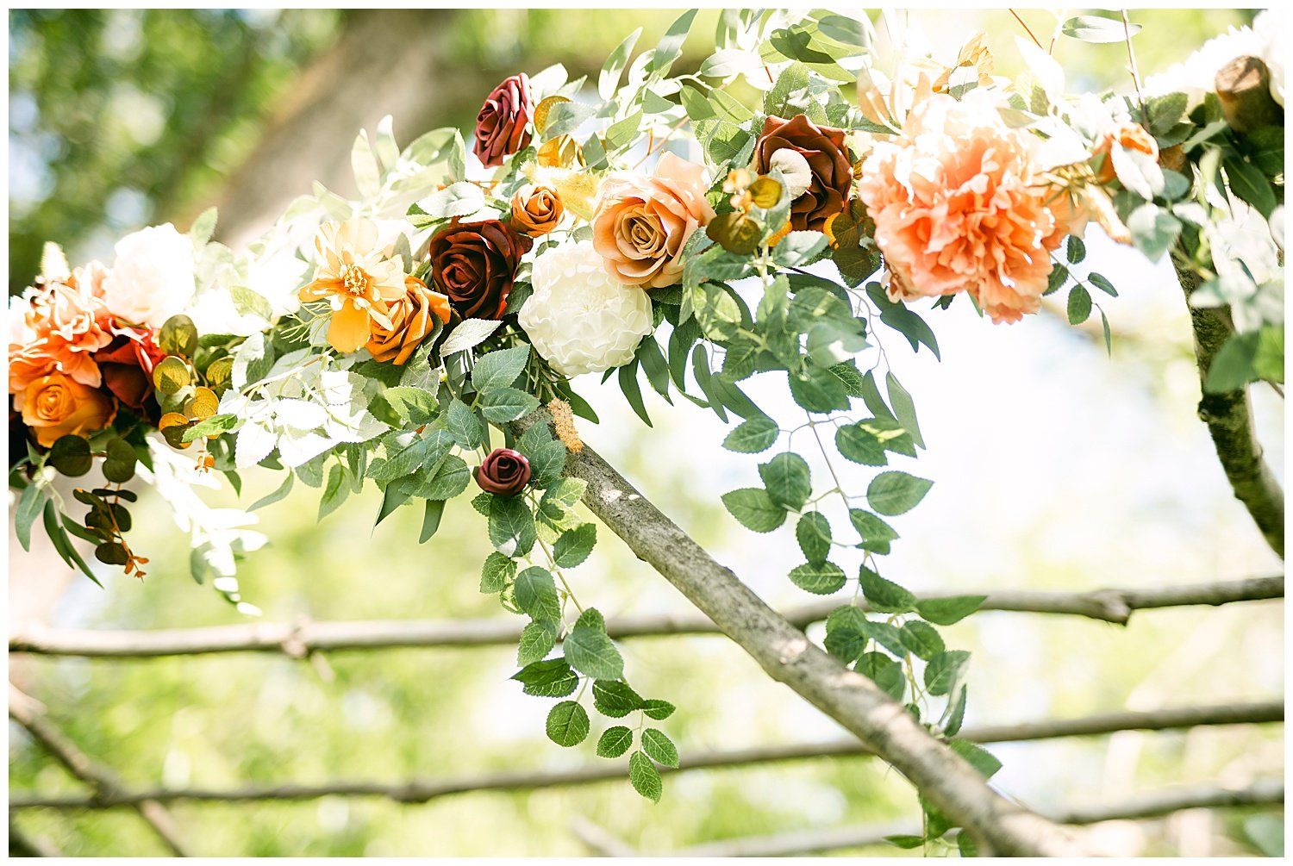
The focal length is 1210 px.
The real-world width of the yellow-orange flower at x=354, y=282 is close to 76 mm.
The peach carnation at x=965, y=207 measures 121 mm across.
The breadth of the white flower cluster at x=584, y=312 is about 80 mm.
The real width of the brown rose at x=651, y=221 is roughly 77 mm.
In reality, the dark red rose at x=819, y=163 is 61 mm wide.
